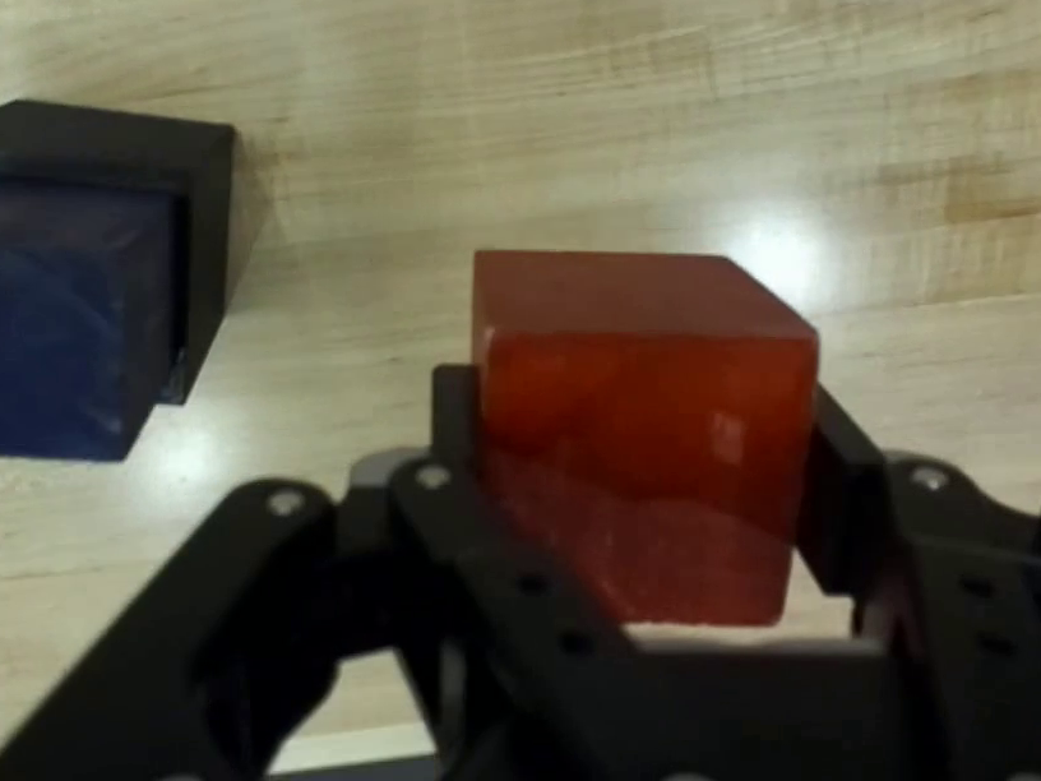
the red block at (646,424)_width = 0.049 m.
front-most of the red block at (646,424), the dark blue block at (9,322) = The red block.
